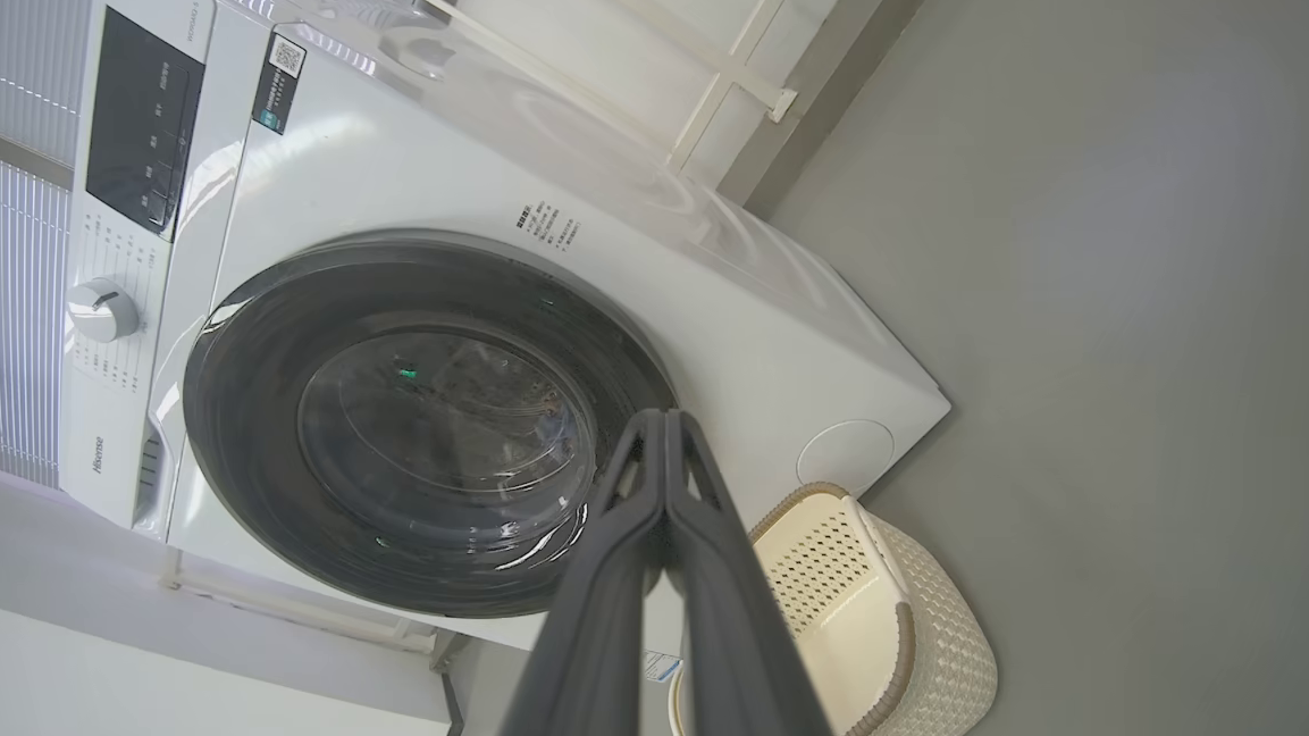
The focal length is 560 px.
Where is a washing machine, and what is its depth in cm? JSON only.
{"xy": [402, 275], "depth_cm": 40.4}
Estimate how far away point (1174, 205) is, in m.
0.44
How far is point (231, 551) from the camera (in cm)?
57.4
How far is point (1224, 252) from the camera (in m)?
0.40
